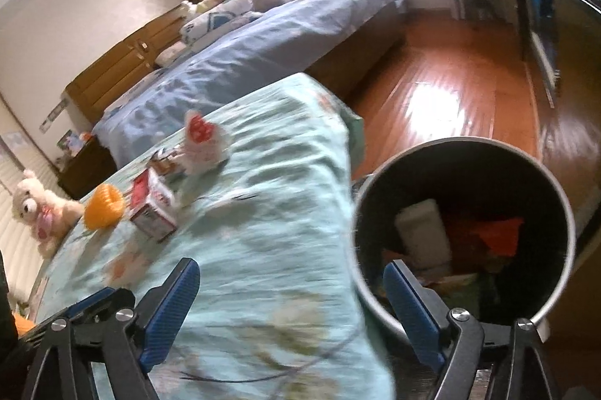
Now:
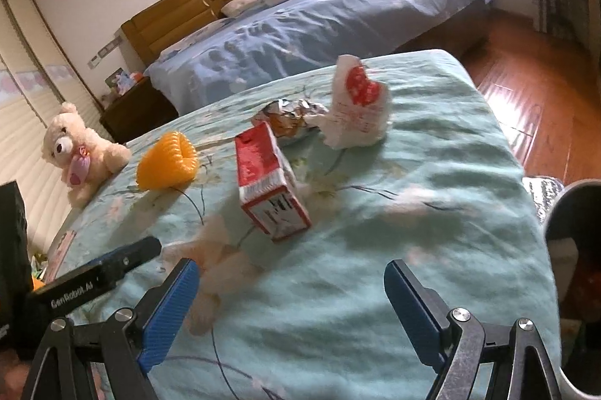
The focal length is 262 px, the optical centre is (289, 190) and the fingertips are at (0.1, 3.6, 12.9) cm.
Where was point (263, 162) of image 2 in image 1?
[144, 192]
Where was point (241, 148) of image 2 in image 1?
[135, 186]
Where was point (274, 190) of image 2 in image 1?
[143, 207]
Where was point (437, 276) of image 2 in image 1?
[236, 243]
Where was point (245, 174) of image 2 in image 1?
[134, 202]
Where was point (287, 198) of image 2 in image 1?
[153, 211]
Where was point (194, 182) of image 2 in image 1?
[122, 218]
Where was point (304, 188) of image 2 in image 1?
[178, 206]
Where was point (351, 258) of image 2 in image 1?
[193, 242]
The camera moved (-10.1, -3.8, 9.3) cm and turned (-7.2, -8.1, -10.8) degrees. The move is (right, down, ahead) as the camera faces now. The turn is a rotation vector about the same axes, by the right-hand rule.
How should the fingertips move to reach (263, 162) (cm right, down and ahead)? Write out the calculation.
In image 1: (144, 192)
Lens distortion: too large to triangulate
Estimated depth ≈ 18.4 cm
Right of the camera = (x − centre x) × depth ÷ focal length = (263 − 289) × 18.4 ÷ 262 = -1.8 cm
Down from the camera = (y − centre y) × depth ÷ focal length = (162 − 190) × 18.4 ÷ 262 = -2.0 cm
From the fingertips = (right, down, depth) − fingertips = (-1.8, -2.0, 18.4) − (0.1, 3.6, 12.9) = (-1.9, -5.6, 5.5) cm
If I closed now, would that point be between the fingertips? no
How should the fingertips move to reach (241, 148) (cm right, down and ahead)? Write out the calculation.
In image 1: (135, 186)
Lens distortion: too large to triangulate
Estimated depth ≈ 20.5 cm
Right of the camera = (x − centre x) × depth ÷ focal length = (241 − 289) × 20.5 ÷ 262 = -3.8 cm
Down from the camera = (y − centre y) × depth ÷ focal length = (148 − 190) × 20.5 ÷ 262 = -3.3 cm
From the fingertips = (right, down, depth) − fingertips = (-3.8, -3.3, 20.5) − (0.1, 3.6, 12.9) = (-3.9, -6.9, 7.6) cm
If I closed now, would that point be between the fingertips? no
